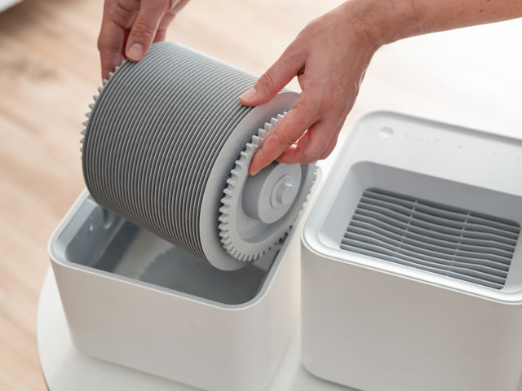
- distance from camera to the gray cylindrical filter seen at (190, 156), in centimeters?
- Roughly 113.8 centimetres.
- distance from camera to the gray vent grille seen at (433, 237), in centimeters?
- Roughly 123.6 centimetres.
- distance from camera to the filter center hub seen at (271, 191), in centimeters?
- Roughly 118.0 centimetres.
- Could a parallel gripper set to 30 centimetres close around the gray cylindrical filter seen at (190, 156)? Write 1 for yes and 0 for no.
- 1
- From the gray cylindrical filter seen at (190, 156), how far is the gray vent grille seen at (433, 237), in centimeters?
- Roughly 28.7 centimetres.
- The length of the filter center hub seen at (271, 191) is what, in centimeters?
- Roughly 7.2 centimetres.
